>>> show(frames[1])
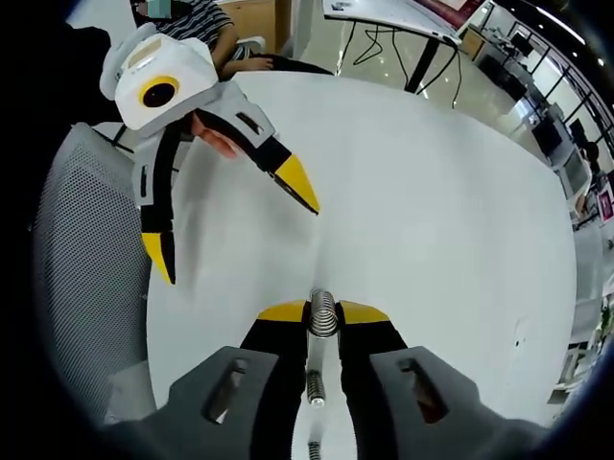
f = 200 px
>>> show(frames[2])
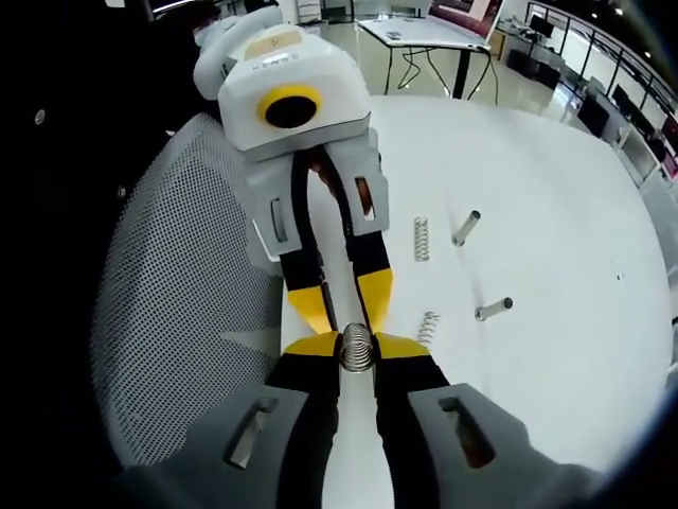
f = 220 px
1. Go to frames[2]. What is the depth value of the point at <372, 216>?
0.124 m
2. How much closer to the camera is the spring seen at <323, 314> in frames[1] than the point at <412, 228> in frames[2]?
0.173 m
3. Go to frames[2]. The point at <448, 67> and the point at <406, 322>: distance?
1.128 m
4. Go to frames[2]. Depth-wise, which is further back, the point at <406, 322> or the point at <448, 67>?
the point at <448, 67>
